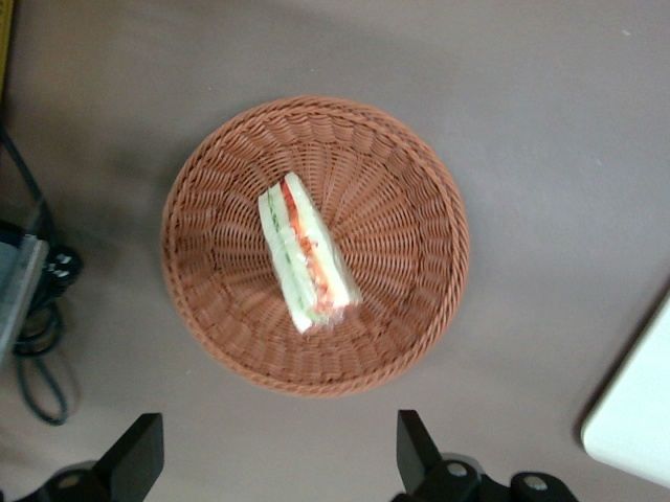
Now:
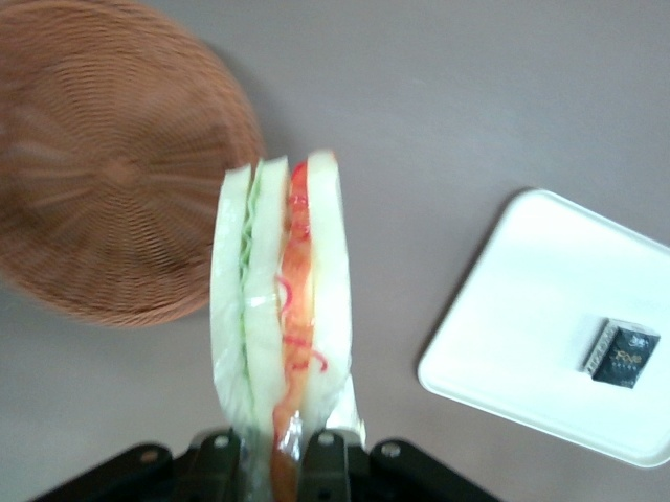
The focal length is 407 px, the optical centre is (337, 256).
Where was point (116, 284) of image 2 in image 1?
[302, 354]
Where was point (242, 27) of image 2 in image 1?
[436, 117]
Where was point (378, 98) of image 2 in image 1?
[558, 176]
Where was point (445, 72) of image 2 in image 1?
[623, 151]
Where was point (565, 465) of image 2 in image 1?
out of view
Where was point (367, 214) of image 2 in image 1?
[541, 283]
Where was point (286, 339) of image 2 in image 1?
out of view
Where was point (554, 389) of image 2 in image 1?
out of view
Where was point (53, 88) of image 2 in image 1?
[264, 176]
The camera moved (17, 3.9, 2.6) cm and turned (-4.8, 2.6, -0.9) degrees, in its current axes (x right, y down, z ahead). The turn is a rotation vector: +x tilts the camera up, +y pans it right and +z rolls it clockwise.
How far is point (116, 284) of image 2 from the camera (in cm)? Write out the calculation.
In image 1: (302, 354)
Lens distortion: small
Without the rotation = (302, 354) rotated by (4.8, -2.6, 0.9) degrees = (283, 318)
Parallax in x = 283 - 116 = 167 px
Pixels from centre = 283 - 337 = -54 px
Depth = (focal length * move right - pixels from centre * move ahead) / parallax = (407 * 17 - (-54) * 2.6) / 167 = (6919 - (-140.4)) / 167 = 7059.4 / 167 = 42.3 cm
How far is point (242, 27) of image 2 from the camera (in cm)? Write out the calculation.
In image 1: (436, 117)
Lens distortion: small
Without the rotation = (436, 117) rotated by (4.8, -2.6, 0.9) degrees = (422, 81)
Parallax in x = 422 - 242 = 180 px
Pixels from centre = 422 - 337 = 85 px
Depth = (focal length * move right - pixels from centre * move ahead) / parallax = (407 * 17 - 85 * 2.6) / 180 = (6919 - 221) / 180 = 6698 / 180 = 37.2 cm
